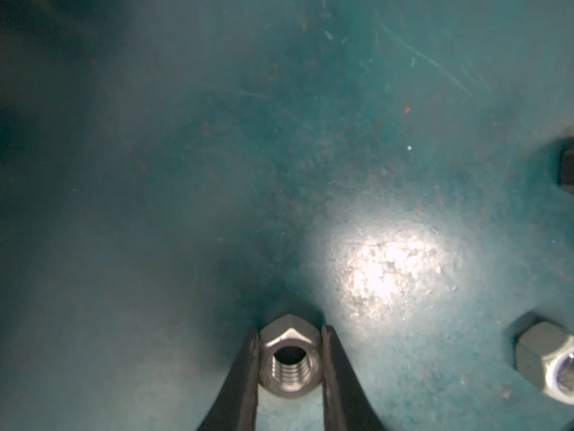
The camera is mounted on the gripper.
Check: point 238,128 nearer than 20 cm to camera?
yes

Find the distance between point 419,319 and the camera. No need to be exact.
It's about 10 cm away.

Is the silver nut seen at 289,364 nearer than 4 cm to the camera or not?
no

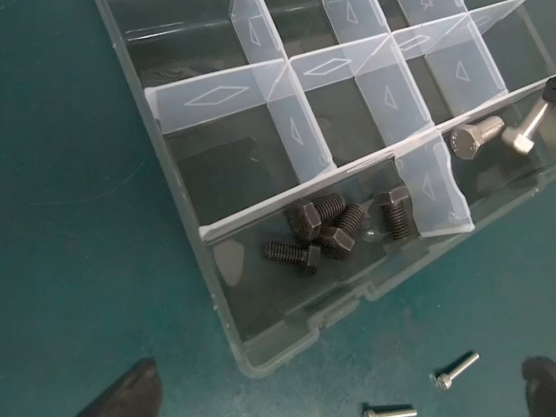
Check: point 35,319 nearer than 47 cm to camera?
yes

Find the distance between the silver bolt seen at 521,135 and the camera. No need to be exact.
It's about 24 cm away.

Is point 368,34 nearer than 10 cm to the camera or not?
no

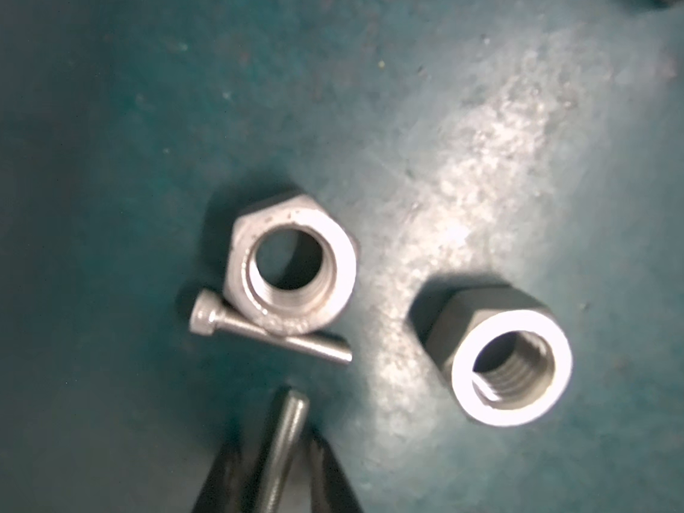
Check: point 481,34 nearer than 4 cm to camera?
no

Find the distance between the nut seen at 291,259 and the camera. No need to be exact.
It's about 8 cm away.

Is the thin silver screw seen at 271,490 nearer than 5 cm to the camera or not?
no

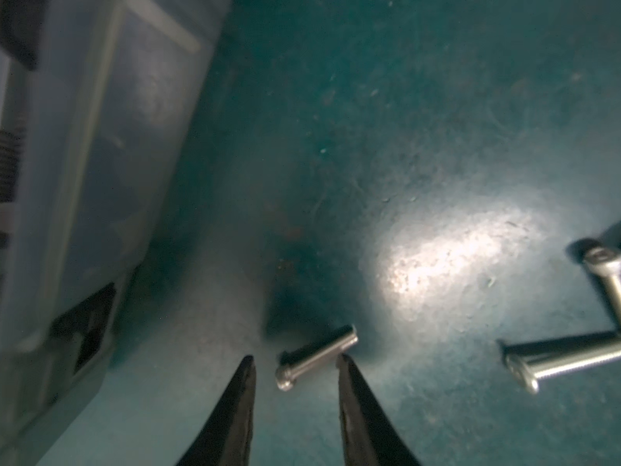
Check: the small silver screw seen at 314,357 nearer than 4.2 cm to camera?
no

Find the distance between point 437,317 and the camera. No need to be exact.
It's about 10 cm away.

Is point 355,108 nearer than 20 cm to the camera or not?
yes

